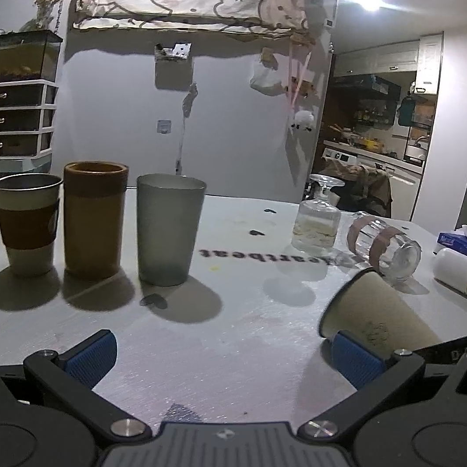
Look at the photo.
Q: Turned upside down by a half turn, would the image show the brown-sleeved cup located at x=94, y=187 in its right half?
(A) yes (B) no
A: (A)
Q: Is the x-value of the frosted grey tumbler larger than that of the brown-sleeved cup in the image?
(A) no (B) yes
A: (B)
